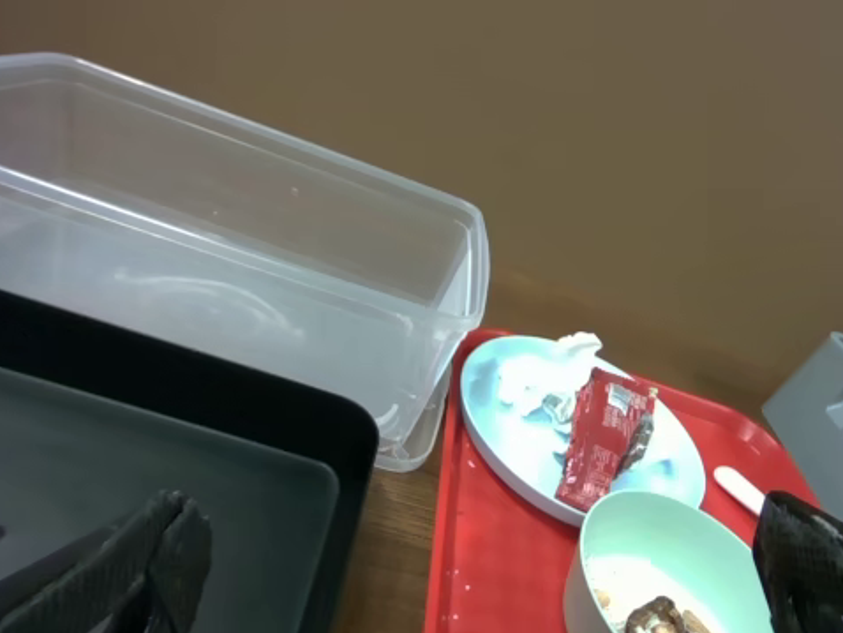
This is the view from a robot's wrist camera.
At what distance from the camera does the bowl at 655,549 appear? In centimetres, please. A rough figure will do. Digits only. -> 32
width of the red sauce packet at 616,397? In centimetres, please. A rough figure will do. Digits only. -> 4
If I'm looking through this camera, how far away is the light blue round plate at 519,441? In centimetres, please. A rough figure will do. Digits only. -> 38
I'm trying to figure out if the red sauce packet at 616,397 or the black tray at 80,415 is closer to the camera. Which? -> black tray
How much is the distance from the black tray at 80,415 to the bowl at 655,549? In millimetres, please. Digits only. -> 307
